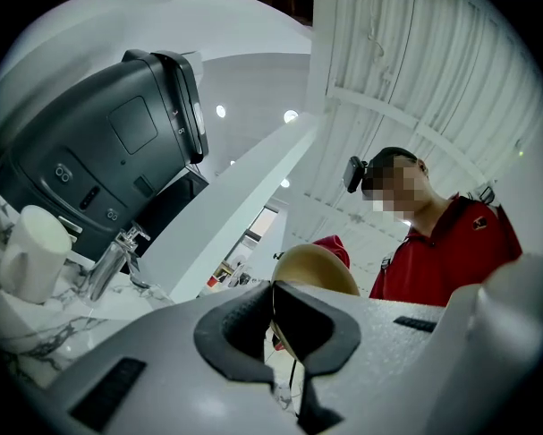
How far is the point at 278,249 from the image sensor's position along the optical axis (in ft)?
19.249

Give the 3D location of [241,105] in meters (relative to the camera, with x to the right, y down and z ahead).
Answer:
(-0.713, -2.660, 2.593)

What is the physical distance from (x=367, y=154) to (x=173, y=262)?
2.230 meters

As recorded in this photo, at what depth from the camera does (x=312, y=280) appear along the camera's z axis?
0.480 ft

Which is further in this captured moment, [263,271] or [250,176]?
[263,271]

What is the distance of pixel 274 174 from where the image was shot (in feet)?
2.480

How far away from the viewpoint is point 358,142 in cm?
146.3

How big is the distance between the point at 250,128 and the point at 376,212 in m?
3.392

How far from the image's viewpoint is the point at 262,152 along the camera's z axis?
0.803 meters

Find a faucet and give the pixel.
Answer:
(116,257)

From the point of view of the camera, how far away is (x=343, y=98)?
104.7cm

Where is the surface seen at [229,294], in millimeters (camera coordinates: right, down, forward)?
(-28, 51, 81)

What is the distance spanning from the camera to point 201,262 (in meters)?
0.488

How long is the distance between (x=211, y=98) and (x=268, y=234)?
560.7 cm

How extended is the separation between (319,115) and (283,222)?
207.13 inches

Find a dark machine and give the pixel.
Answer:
[97,167]

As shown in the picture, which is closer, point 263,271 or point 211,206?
point 211,206

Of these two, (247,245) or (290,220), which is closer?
(290,220)

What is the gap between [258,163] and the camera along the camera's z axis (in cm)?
74.1
